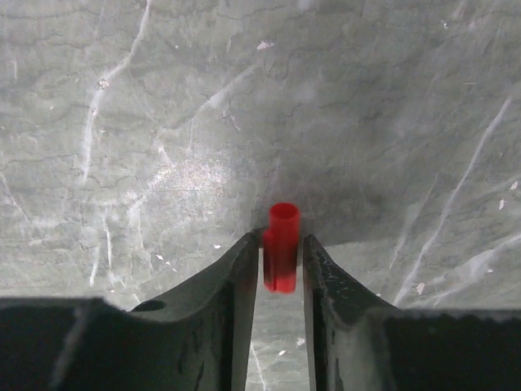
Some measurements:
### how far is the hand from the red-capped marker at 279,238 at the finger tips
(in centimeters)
1.2 cm

